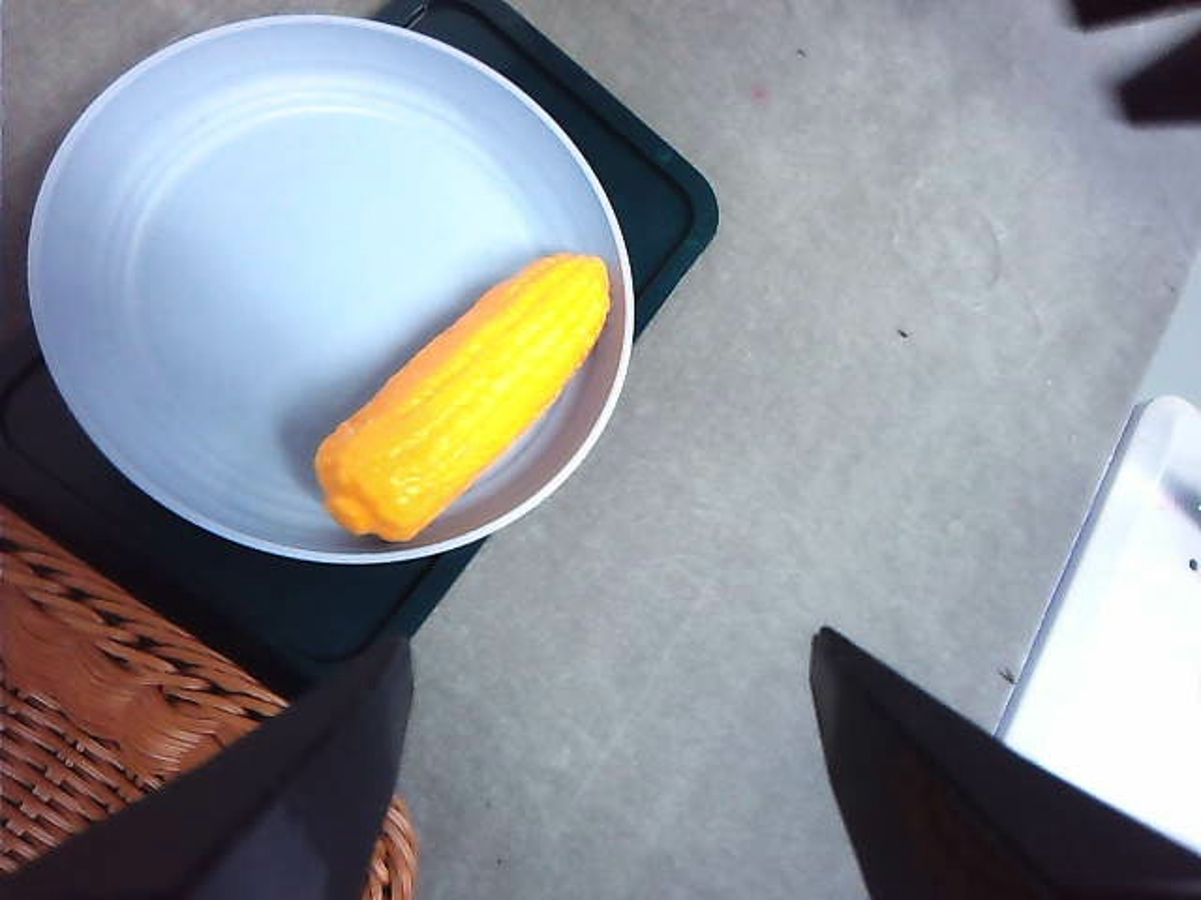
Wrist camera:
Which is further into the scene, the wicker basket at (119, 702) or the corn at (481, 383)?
the corn

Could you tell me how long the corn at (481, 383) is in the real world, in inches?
5 in

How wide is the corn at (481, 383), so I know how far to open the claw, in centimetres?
4 cm

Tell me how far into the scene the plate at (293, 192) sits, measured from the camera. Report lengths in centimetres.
32 cm

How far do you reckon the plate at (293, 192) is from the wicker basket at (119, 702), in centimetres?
19 cm

